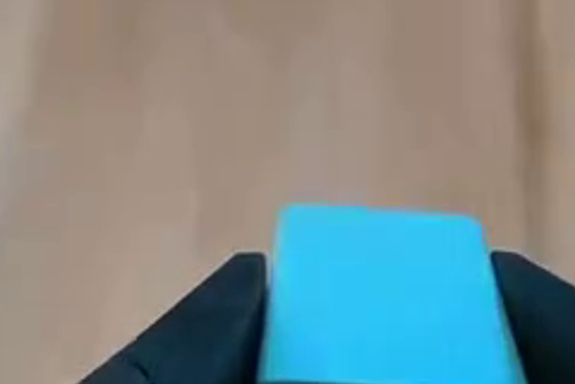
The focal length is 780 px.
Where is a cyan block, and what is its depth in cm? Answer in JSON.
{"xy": [389, 315], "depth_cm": 9.1}
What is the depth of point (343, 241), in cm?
10.2
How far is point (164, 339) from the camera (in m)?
0.08
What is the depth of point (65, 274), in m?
0.27
